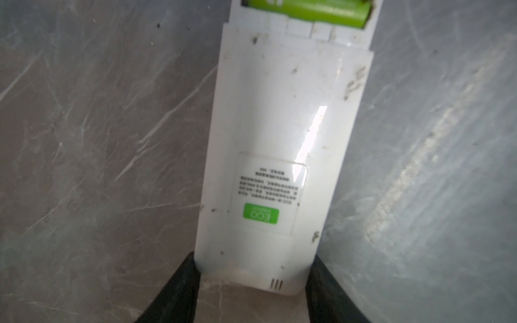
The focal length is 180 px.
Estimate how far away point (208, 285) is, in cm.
12.4
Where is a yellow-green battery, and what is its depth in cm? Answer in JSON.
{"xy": [305, 11], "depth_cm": 6.4}
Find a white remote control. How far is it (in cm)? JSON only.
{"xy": [274, 126], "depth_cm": 7.0}
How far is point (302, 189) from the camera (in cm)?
7.4
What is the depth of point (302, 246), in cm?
7.9
